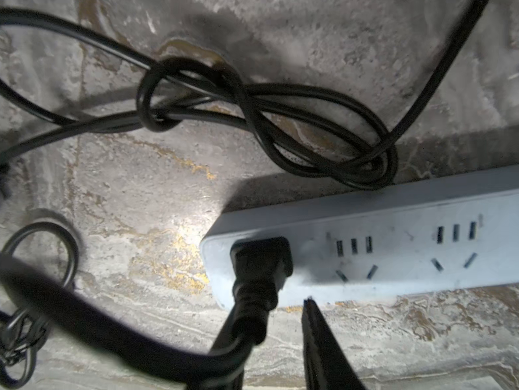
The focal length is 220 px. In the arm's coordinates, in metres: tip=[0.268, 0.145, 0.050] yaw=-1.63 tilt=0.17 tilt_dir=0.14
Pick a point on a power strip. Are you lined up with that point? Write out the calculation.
Power strip: at (450, 247)
Spot straight below the gripper: (279, 284)
Gap right in the picture ~ 0.077 m
Gap up in the picture ~ 0.022 m
Picture right, in the arm's axes = (cos(yaw), sin(yaw)) = (cos(-1.63), sin(-1.63)) = (-0.059, -0.998)
Picture up, in the arm's axes = (-sin(yaw), cos(yaw)) = (0.998, -0.059)
Move = gap right * picture right + gap up * picture up = 0.077 * (-0.059, -0.998) + 0.022 * (0.998, -0.059) = (0.017, -0.078) m
New position = tip + move = (0.268, 0.145) + (0.017, -0.078) = (0.285, 0.067) m
Distance to move = sqrt(0.017**2 + (-0.078)**2) = 0.080 m
Lined up (within 0.02 m)? 0.080 >= 0.02, so no
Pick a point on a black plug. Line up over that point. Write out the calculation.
Black plug: at (261, 264)
Spot straight below the gripper: (279, 284)
Gap right in the picture ~ -0.008 m
Gap up in the picture ~ 0.019 m
Picture right, in the arm's axes = (cos(yaw), sin(yaw)) = (cos(-1.63), sin(-1.63)) = (-0.059, -0.998)
Picture up, in the arm's axes = (-sin(yaw), cos(yaw)) = (0.998, -0.059)
Move = gap right * picture right + gap up * picture up = -0.008 * (-0.059, -0.998) + 0.019 * (0.998, -0.059) = (0.019, 0.007) m
New position = tip + move = (0.268, 0.145) + (0.019, 0.007) = (0.287, 0.152) m
Distance to move = sqrt(0.019**2 + 0.007**2) = 0.02025 m
Lined up to begin with (within 0.02 m)? 0.02025 >= 0.02, so no
